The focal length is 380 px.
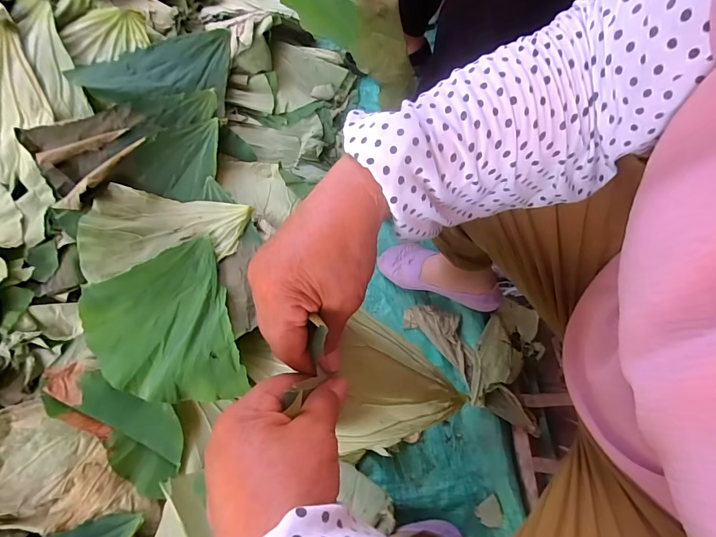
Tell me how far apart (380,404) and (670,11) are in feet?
1.033

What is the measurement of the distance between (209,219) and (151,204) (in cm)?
11.0

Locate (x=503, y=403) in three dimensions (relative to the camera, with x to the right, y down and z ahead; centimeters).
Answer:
(25.5, 23.6, 66.5)

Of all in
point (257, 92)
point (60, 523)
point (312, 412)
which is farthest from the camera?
point (257, 92)

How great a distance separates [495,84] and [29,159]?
2.780 feet

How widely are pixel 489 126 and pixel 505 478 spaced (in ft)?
1.991

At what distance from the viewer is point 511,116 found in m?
0.252

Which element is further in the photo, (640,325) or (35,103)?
(35,103)

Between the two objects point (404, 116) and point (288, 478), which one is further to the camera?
point (404, 116)

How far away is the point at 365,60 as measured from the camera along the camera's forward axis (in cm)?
54.9

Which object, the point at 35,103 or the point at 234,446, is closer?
the point at 234,446

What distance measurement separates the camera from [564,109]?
10.01 inches

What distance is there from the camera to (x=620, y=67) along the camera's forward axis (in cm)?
24.1

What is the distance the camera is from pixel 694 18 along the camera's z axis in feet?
0.661

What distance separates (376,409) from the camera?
12.29 inches

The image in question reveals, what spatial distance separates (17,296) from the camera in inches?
24.79

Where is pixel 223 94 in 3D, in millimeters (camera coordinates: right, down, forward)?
(-307, -396, 863)

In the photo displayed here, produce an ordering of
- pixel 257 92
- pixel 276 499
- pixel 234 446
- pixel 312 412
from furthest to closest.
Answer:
pixel 257 92
pixel 312 412
pixel 234 446
pixel 276 499

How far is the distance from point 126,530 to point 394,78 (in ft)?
2.621

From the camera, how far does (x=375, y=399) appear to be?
1.014 feet

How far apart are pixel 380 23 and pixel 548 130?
15.93 inches

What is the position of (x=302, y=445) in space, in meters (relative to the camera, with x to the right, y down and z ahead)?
(-0.029, 0.094, 0.201)

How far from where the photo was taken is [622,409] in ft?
0.998
